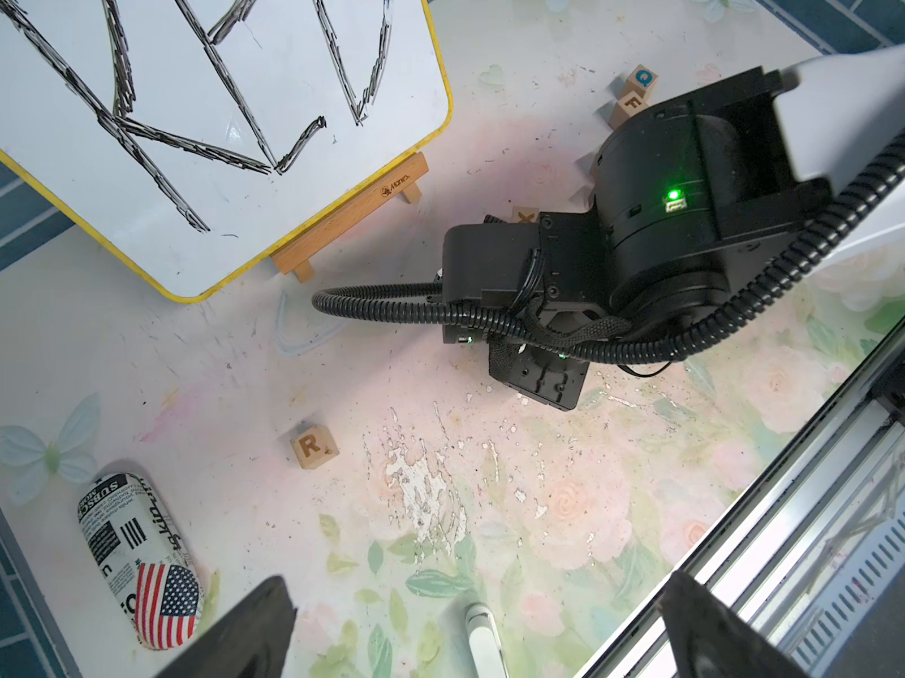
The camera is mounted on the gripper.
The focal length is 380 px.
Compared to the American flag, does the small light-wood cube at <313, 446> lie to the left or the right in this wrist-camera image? Right.
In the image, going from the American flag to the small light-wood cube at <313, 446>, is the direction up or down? Up.
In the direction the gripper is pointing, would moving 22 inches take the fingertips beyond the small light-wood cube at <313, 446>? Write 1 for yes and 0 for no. 1
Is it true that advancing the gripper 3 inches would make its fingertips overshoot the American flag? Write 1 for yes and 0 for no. 0
